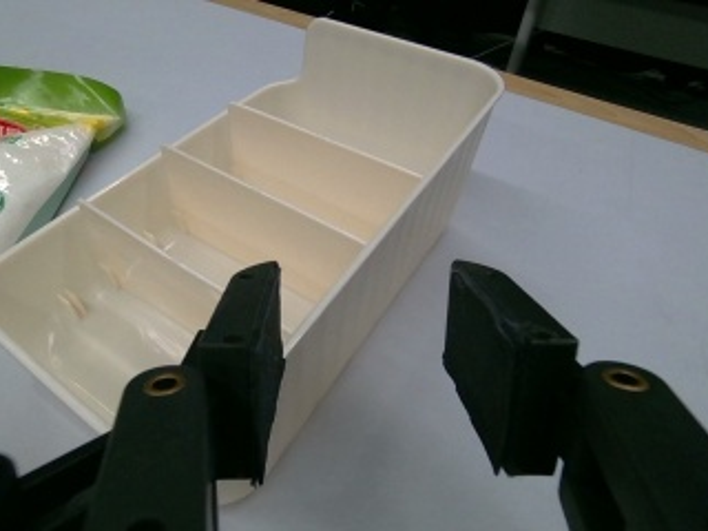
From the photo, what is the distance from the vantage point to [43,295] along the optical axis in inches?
8.32

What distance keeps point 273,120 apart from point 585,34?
1644 millimetres

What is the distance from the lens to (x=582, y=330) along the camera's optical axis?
0.845 feet

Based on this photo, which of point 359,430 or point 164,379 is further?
point 359,430

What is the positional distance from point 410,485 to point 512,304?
0.469 ft

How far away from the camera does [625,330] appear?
26.0 centimetres

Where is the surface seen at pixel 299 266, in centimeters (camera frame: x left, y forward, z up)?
(2.7, 23.7, -0.1)

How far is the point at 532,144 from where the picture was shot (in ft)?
1.21

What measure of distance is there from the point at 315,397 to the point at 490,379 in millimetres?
126

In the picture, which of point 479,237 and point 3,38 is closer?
point 479,237

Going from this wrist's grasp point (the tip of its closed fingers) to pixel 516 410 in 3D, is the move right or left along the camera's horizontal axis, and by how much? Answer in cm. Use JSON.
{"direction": "right", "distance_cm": 2.3}

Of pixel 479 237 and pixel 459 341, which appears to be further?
pixel 479 237

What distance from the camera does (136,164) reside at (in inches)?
12.51

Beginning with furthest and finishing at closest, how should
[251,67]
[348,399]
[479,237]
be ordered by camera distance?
1. [251,67]
2. [479,237]
3. [348,399]

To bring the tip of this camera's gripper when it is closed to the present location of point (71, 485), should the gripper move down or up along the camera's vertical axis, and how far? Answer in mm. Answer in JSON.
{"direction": "down", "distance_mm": 22}

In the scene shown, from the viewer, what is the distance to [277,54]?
17.34 inches

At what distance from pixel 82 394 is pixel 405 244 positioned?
0.15 meters

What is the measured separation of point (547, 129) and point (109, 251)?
329 millimetres

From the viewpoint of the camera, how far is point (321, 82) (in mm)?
296

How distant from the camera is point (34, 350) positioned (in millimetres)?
207

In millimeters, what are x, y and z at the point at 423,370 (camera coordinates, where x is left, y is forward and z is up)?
(-33, 233, -50)

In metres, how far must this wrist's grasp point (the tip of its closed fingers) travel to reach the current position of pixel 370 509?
0.12

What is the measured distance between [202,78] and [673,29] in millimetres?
1563

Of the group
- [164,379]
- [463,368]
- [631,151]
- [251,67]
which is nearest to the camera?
[164,379]

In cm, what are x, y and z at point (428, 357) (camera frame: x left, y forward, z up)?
(-3.6, 23.9, -4.5)

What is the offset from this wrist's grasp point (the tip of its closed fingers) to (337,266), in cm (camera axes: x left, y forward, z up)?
(1.0, 10.9, 0.6)

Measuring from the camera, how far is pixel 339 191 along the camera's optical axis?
262 millimetres
